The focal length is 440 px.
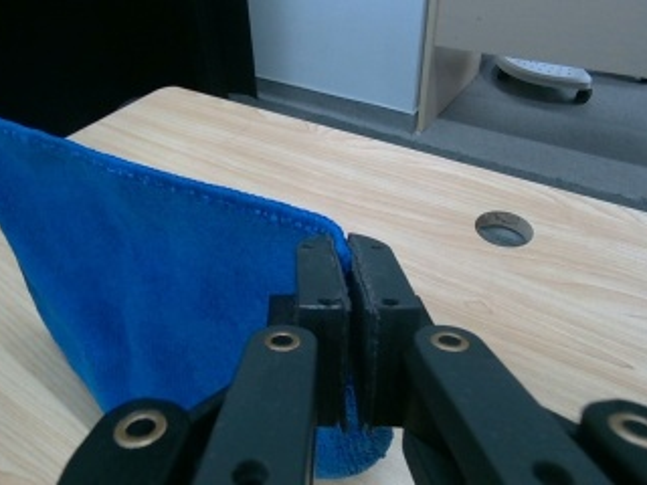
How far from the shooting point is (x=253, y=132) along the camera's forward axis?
56.3 centimetres

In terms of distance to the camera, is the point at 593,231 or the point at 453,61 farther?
the point at 453,61

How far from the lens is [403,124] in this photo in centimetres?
167.9

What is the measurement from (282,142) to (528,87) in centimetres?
168.5

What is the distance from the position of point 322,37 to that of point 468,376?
1.774 m

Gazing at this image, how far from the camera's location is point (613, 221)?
410mm

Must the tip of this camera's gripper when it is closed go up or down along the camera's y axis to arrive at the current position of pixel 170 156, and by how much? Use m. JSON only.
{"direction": "up", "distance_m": 0.112}

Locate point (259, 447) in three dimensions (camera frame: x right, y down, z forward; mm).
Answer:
(-7, 23, 49)

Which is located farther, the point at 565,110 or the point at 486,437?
the point at 565,110

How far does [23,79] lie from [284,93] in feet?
3.200

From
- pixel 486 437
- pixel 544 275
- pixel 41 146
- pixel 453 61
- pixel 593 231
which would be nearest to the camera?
pixel 486 437

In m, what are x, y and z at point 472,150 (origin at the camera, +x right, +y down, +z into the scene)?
(0.517, -0.322, 1.561)

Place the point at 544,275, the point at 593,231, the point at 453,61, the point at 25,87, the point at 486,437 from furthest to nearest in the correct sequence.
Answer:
the point at 453,61
the point at 25,87
the point at 593,231
the point at 544,275
the point at 486,437

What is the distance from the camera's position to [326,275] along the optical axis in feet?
0.289

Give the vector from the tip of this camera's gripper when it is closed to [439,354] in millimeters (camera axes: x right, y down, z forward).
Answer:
(15, 10, -46)

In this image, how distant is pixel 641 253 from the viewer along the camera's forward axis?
1.245ft

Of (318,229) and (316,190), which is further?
(316,190)

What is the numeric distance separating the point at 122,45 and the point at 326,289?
1668mm

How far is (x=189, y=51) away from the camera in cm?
161.2

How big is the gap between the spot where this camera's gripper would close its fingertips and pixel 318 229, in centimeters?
1.2

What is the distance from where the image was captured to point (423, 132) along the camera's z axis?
5.480ft

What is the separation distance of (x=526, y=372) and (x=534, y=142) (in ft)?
4.839

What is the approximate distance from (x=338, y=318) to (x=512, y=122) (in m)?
1.816

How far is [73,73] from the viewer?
4.380ft

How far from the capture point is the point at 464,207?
0.434 meters

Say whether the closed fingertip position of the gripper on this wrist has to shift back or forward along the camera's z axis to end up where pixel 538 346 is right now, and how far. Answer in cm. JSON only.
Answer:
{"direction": "forward", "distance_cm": 20.5}

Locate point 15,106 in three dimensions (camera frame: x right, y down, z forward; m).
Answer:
(-0.893, -0.396, 1.217)
